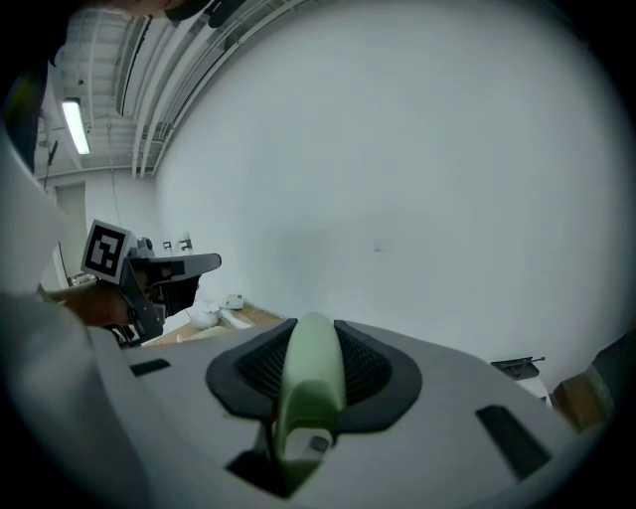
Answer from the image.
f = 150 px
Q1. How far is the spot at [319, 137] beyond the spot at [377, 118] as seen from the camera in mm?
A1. 103 millimetres

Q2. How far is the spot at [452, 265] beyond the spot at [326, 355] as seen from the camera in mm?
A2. 301 millimetres

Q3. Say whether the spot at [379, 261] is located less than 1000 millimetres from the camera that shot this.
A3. Yes

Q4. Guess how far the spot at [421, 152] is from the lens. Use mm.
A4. 359 millimetres

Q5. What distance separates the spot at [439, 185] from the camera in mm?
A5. 359 millimetres

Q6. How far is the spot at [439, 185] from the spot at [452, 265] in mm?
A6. 255 millimetres

